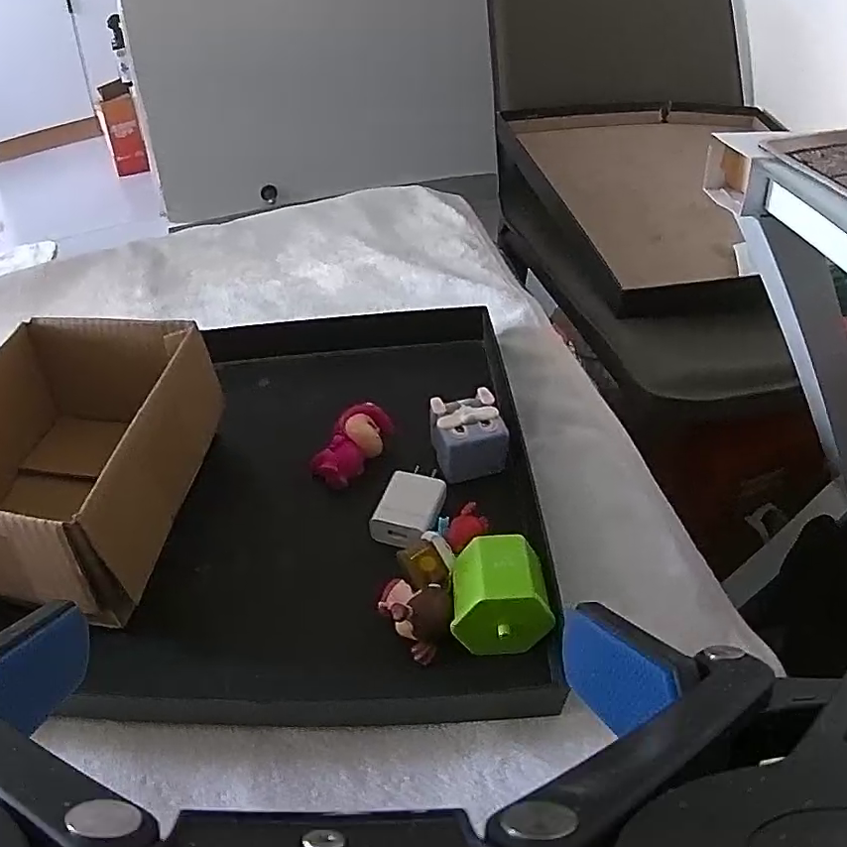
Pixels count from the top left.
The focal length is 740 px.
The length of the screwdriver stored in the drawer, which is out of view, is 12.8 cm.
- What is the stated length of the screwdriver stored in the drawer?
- 12.8 cm
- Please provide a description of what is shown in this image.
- A black tray on a white cloth holds an open cardboard box and several small toys and objects, with blue-padded gripper fingers visible at the lower edges and a dark chair in the background.
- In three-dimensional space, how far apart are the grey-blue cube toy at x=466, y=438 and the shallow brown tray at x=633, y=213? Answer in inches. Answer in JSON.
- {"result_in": 16.2}
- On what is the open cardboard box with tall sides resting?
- On the black tray
